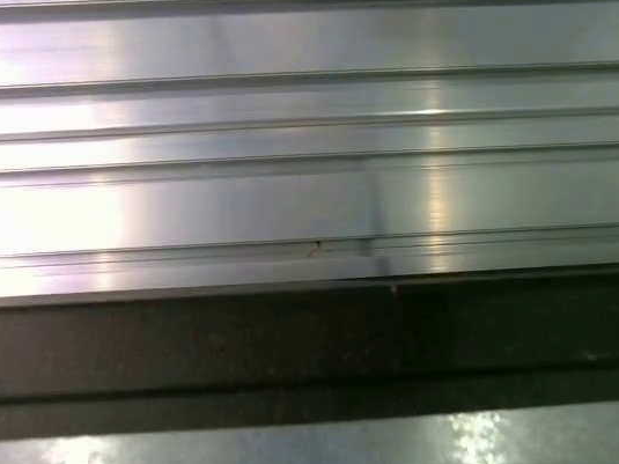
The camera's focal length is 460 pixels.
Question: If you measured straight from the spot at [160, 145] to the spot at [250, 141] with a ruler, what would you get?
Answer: 4.3 cm.

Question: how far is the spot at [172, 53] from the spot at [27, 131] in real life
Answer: 7.8 cm.

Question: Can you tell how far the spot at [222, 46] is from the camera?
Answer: 22.1 cm.

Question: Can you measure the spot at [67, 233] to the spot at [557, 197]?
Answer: 24.2 cm.

